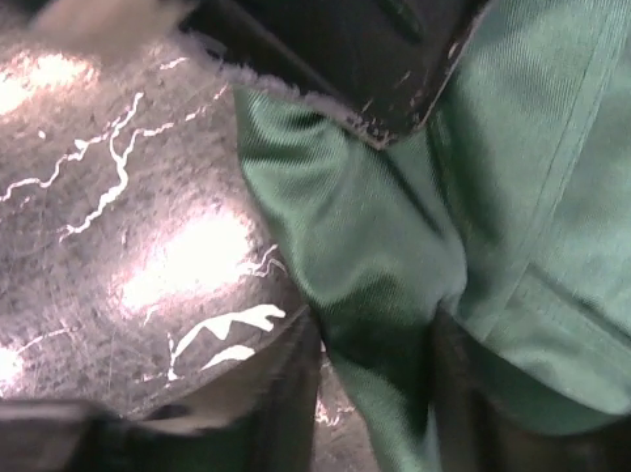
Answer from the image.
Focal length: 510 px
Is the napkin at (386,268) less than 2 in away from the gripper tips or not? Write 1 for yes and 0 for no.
1
